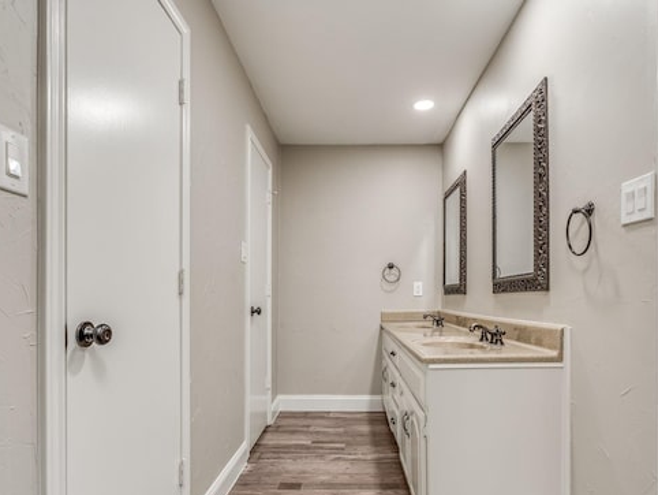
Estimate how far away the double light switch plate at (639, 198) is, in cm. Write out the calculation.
Edges: (638, 176), (637, 222)
Real size ≈ 12.9 cm
Size in the image = √((638 - 637)² + (222 - 176)²) = 46 px
Focal length ≈ 420 px
Distance = focal length · real size / size in the image = 420 · 12.9 / 46 = 117.8 cm
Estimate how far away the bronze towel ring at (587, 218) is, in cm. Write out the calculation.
Edges: (586, 202), (583, 255)
Real size ≈ 18.0 cm
Size in the image = √((586 - 583)² + (255 - 202)²) = 53 px
Distance = focal length · real size / size in the image = 420 · 18.0 / 53 = 142.6 cm
